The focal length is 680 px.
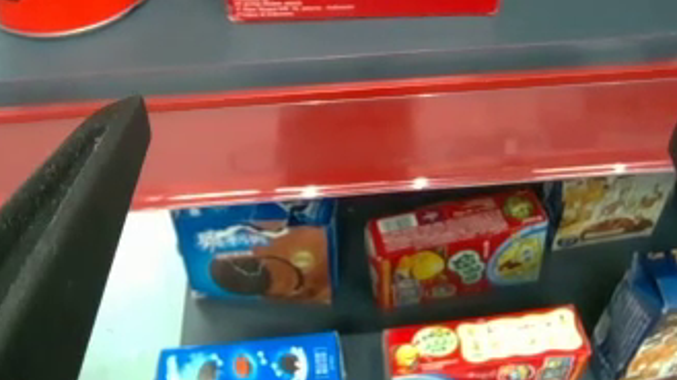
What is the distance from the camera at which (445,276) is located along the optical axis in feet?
1.944

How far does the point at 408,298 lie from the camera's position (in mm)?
609

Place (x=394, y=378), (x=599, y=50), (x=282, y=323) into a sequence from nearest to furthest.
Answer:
1. (x=599, y=50)
2. (x=394, y=378)
3. (x=282, y=323)

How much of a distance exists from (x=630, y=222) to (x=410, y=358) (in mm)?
267

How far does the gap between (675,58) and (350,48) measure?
4.44 inches

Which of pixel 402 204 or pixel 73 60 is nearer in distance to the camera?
pixel 73 60

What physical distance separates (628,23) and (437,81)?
0.237ft

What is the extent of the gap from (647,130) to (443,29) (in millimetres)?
80

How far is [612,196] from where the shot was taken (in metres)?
0.590

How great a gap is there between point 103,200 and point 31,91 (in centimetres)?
15.2

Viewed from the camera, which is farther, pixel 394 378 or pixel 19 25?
pixel 394 378

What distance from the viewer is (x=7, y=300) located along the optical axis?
0.085 meters

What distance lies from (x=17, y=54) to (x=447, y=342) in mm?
369

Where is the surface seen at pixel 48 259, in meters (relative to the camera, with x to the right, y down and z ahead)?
(-0.038, 0.009, 0.091)

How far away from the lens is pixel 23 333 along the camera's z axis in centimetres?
8.4

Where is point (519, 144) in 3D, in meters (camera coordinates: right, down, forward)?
(0.064, -0.016, 0.237)

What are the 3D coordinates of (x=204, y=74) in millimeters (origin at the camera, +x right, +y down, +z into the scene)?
(-46, -40, 236)

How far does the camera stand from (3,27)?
0.831 feet

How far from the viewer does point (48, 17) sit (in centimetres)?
24.5

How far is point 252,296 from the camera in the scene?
2.074 ft

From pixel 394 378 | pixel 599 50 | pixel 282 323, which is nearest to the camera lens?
pixel 599 50

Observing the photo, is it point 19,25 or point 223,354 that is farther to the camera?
point 223,354

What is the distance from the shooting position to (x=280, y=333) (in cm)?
61.8
